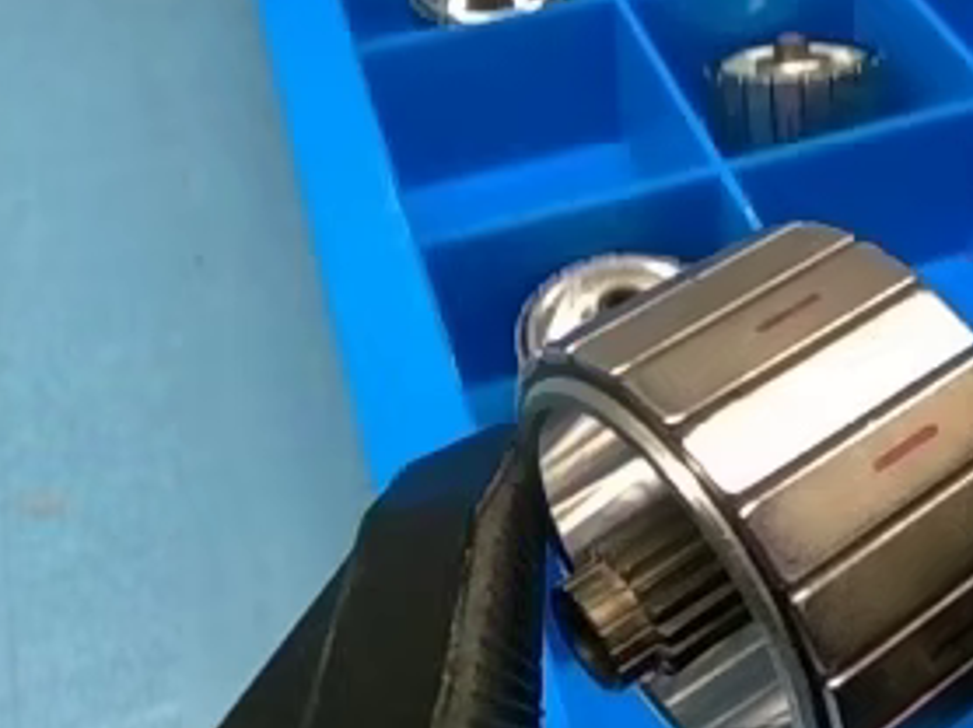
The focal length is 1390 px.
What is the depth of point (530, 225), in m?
0.215
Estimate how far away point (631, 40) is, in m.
0.251
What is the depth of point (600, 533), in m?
0.090
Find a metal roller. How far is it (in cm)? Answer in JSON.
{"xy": [806, 491], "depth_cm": 7.7}
